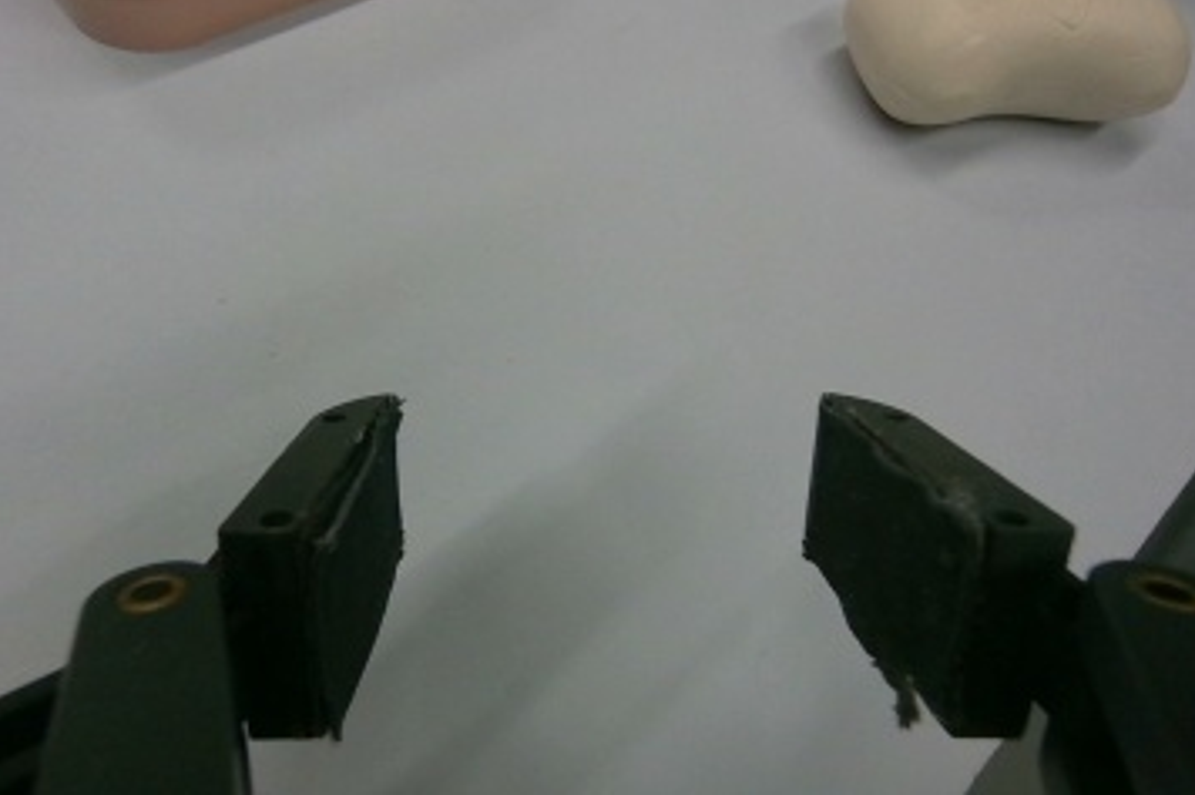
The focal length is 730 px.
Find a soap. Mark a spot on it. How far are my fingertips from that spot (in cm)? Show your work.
Where the fingertips would meet: pixel (609, 441), depth ≈ 11.4 cm
Soap: pixel (1072, 55), depth ≈ 18.9 cm
Forward = object depth - fingertip depth = 18.9 - 11.4 = 7.5 cm
Right of the fingertips ≈ 12.8 cm
Down from the fingertips ≈ -9.6 cm
Straight-line distance = √(forward² + right² + down²) = √(7.5² + 12.8² + (-9.6)²) = 17.7 cm
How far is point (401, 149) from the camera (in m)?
0.173
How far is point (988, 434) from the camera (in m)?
0.162
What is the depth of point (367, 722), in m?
0.116
